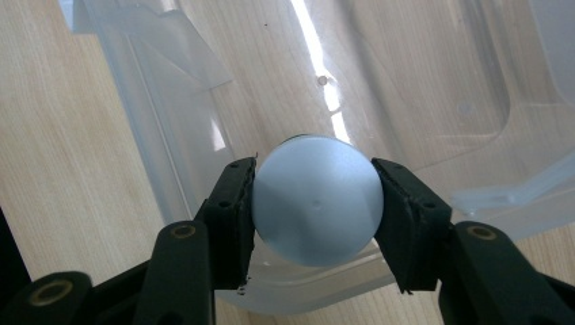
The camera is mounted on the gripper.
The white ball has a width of 1.5in.
